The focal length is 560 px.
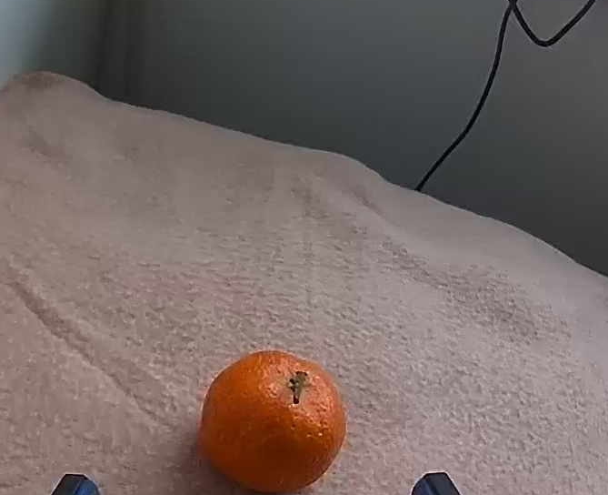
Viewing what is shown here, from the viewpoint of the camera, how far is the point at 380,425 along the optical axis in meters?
0.164

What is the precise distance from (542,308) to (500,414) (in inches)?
3.01

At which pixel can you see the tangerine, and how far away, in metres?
[274, 421], 0.123 metres

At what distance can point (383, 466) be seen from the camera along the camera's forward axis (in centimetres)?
15.3

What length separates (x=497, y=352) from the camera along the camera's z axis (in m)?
0.213

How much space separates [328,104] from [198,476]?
31.7 centimetres

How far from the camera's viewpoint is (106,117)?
9.52 inches

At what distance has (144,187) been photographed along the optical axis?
0.701ft

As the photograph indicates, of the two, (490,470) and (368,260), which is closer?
(490,470)

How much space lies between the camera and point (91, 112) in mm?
242

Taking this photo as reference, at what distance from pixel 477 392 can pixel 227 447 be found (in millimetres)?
106

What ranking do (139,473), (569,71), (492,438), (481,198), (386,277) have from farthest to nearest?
(481,198) > (569,71) > (386,277) > (492,438) > (139,473)

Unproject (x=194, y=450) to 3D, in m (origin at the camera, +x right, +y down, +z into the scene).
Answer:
(-0.028, 0.053, 0.137)

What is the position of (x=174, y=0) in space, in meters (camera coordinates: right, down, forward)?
(-0.088, -0.179, 0.364)

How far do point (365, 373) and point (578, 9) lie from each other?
323mm

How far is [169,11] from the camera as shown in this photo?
0.370 meters

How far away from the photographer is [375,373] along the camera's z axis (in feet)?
0.591

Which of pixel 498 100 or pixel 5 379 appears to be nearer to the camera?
pixel 5 379
